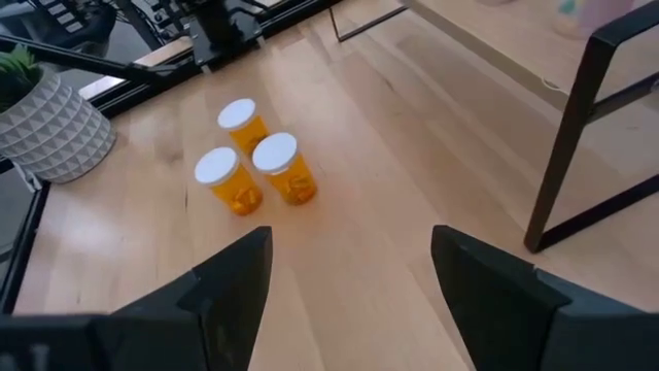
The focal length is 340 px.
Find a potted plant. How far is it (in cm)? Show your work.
Pixel: (58, 135)
Opposite edges: (7, 157), (69, 86)
Size in the image = sqrt((69 - 7)**2 + (157 - 86)**2) = 94 px
True size ~ 12.7 cm
Distance = focal length * true size / size in the image = 340 * 12.7 / 94 = 45.9 cm
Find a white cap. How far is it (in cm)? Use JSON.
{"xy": [273, 156], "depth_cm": 31.5}
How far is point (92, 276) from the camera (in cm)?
39.0
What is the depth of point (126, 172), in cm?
49.7
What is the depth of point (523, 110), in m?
0.339
